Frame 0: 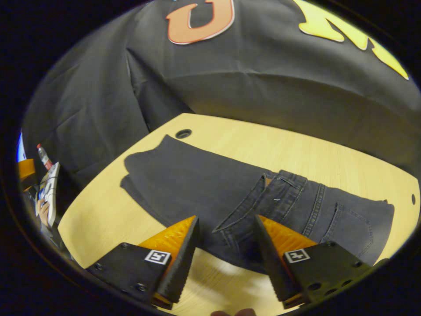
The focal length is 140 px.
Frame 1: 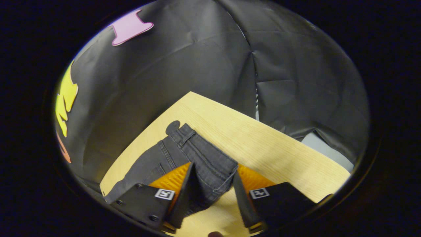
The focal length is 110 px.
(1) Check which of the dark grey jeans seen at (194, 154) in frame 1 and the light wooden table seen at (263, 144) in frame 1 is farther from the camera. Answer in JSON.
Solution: {"estimate": "dark grey jeans"}
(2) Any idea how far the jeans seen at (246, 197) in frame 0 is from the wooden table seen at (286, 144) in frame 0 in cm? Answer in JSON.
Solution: {"estimate_cm": 23.8}
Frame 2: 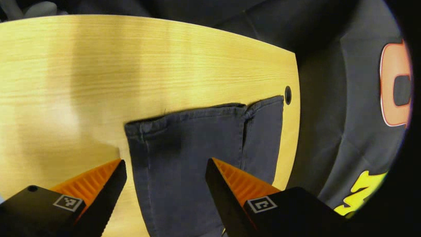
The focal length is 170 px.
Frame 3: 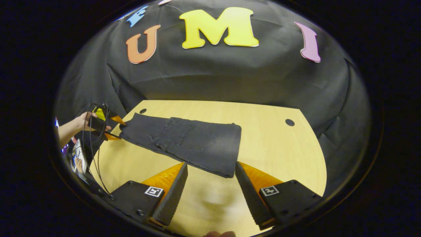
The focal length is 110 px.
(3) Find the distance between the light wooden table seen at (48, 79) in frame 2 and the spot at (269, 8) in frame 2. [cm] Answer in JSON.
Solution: {"estimate_cm": 69.0}
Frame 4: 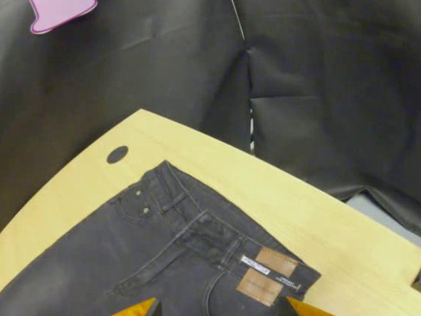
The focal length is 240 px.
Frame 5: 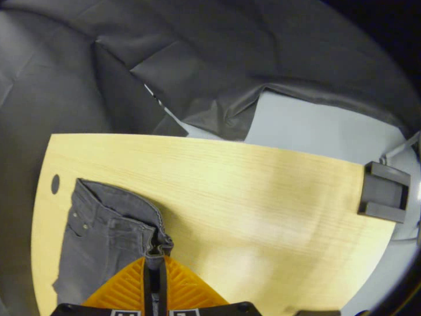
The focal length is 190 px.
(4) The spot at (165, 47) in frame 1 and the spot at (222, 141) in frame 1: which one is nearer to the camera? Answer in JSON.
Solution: {"estimate": "spot at (222, 141) in frame 1"}
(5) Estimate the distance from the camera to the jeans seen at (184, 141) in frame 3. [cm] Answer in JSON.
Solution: {"estimate_cm": 35.5}
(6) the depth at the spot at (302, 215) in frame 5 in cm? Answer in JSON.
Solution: {"estimate_cm": 14.9}
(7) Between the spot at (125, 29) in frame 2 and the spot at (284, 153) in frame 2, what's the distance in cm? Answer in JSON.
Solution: {"estimate_cm": 51.8}
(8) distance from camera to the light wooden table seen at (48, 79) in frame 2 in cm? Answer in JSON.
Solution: {"estimate_cm": 8.9}
